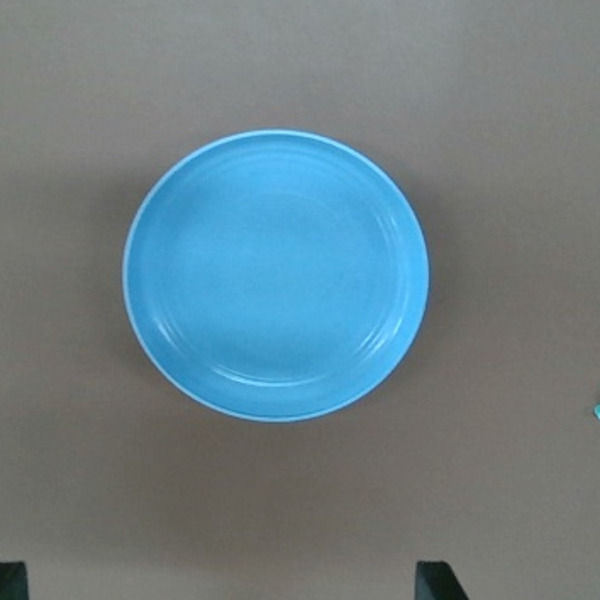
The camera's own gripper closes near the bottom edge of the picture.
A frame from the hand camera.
fingertip offset to the blue plate at pixel 277,261 = 0.7 in to the right; 3.2 in up; 11.2 in forward.
